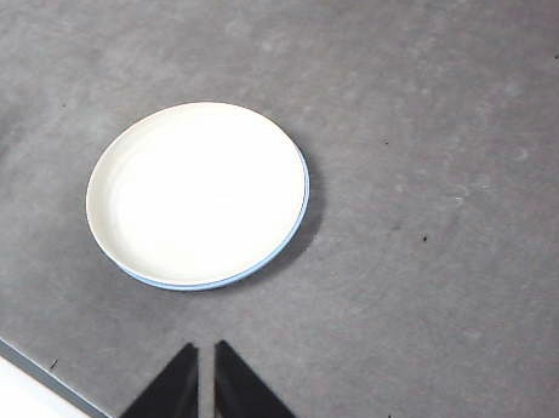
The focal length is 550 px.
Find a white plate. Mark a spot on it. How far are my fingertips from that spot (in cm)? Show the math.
Where the fingertips would meet: at (208, 360), depth: about 12.3 cm
White plate: at (198, 192), depth: about 52.0 cm
Ahead = object depth - fingertip depth = 52.0 - 12.3 = 39.7 cm
Right of the fingertips: about -0.6 cm
Down from the fingertips: about -6.6 cm
Total distance = sqrt(ahead^2 + right^2 + down^2) = sqrt(39.7^2 + (-0.6)^2 + (-6.6)^2) = 40.2 cm
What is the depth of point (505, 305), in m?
0.407
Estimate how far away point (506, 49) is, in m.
0.537
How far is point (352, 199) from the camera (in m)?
0.486
